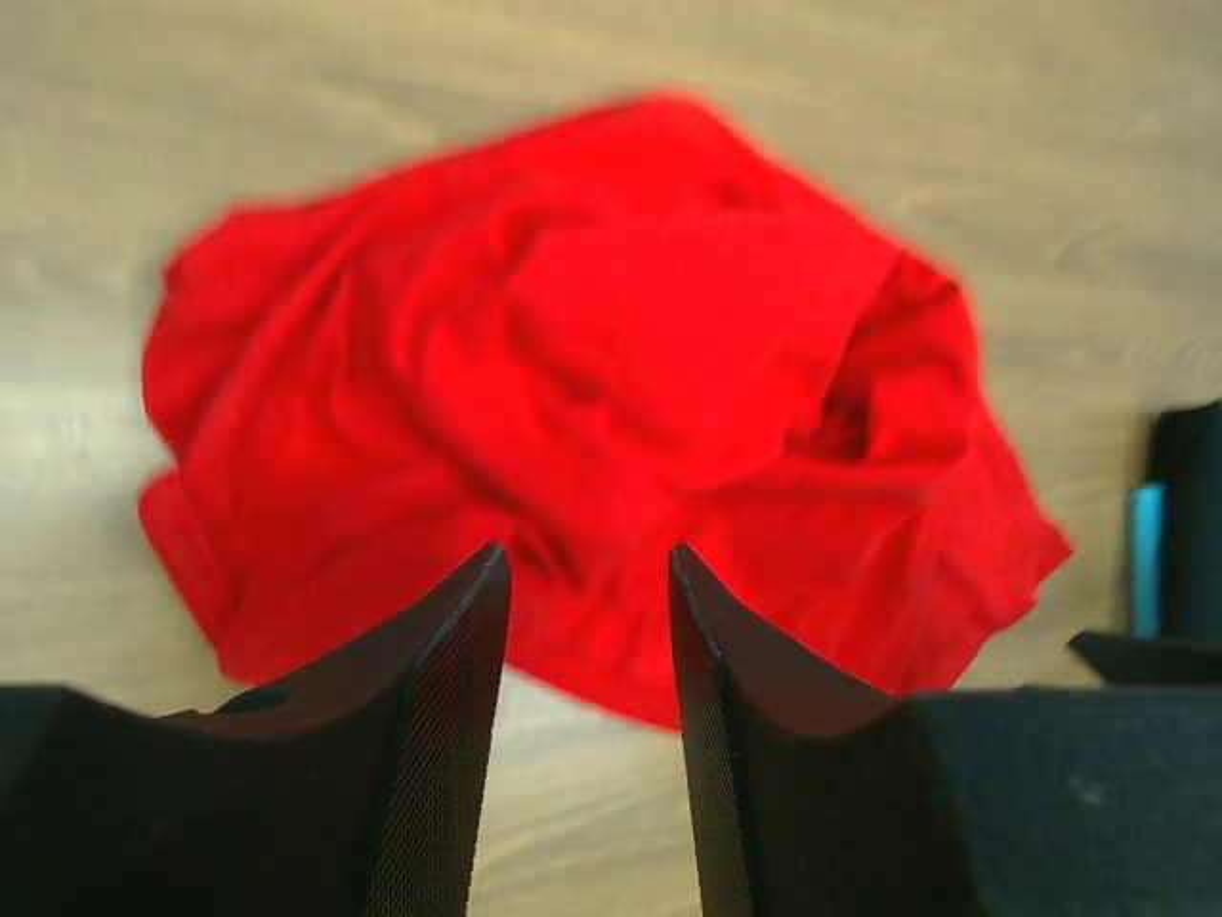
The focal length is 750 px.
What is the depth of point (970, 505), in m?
0.41
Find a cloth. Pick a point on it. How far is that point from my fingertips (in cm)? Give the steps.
Where the fingertips would meet: pixel (583, 562), depth: about 14.9 cm
Cloth: pixel (592, 342), depth: about 24.0 cm
Ahead = object depth - fingertip depth = 24.0 - 14.9 = 9.1 cm
Right of the fingertips: about -0.1 cm
Down from the fingertips: about -5.9 cm
Total distance = sqrt(ahead^2 + right^2 + down^2) = sqrt(9.1^2 + (-0.1)^2 + (-5.9)^2) = 10.8 cm
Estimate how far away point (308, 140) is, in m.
0.25
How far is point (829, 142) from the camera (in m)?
0.36
